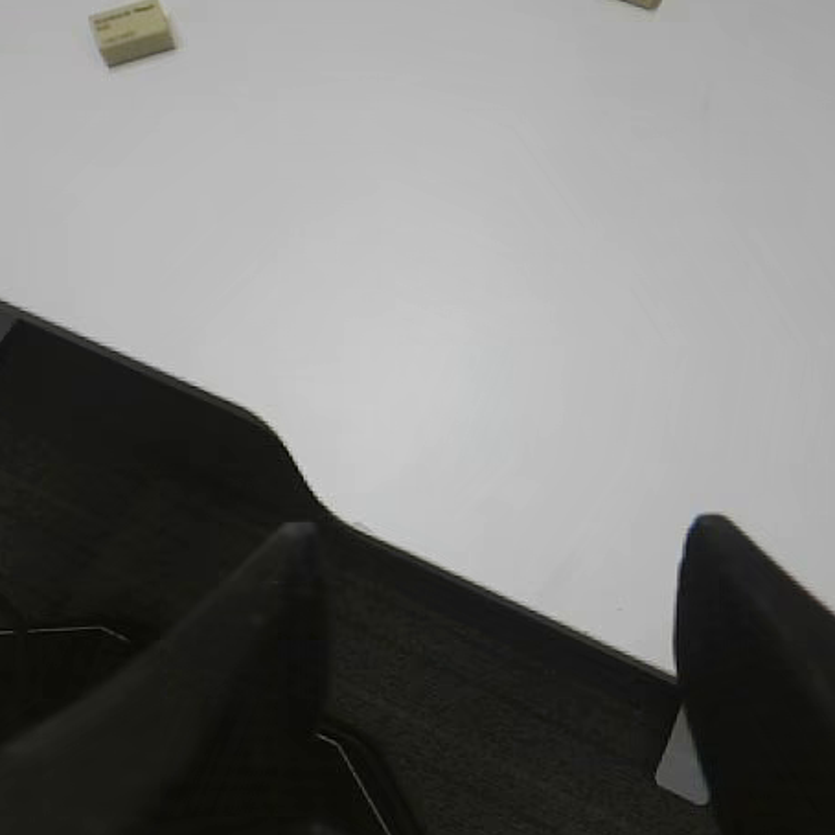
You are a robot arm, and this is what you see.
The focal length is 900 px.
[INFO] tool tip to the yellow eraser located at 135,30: 37.8 cm
